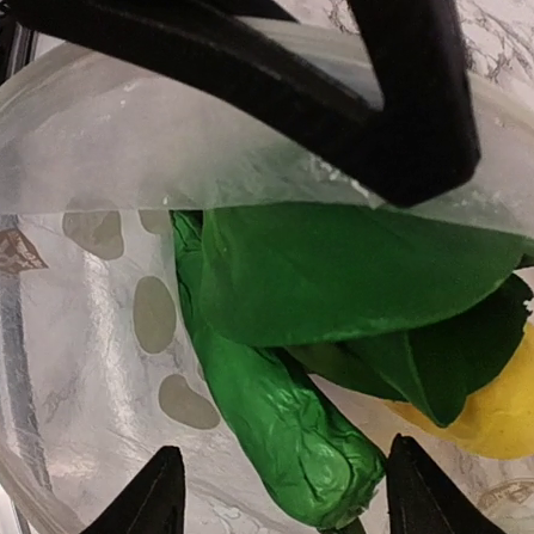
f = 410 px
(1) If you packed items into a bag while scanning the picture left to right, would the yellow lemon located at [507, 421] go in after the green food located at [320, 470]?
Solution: yes
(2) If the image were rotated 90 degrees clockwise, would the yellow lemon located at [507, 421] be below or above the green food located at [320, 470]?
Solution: below
